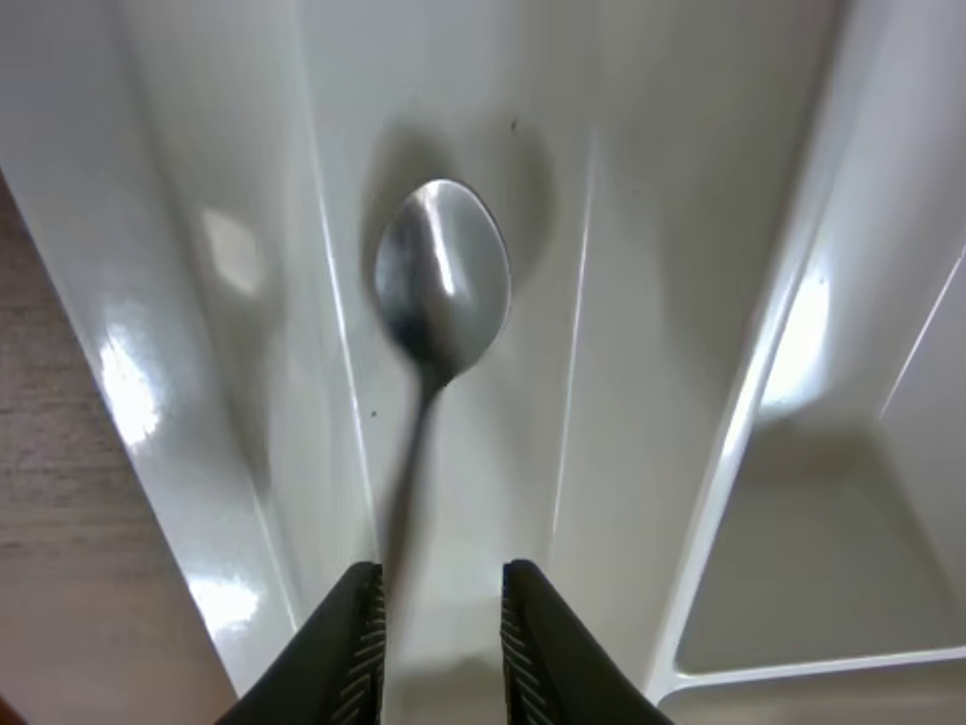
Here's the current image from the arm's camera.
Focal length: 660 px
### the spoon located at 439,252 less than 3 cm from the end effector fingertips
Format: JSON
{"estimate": false}

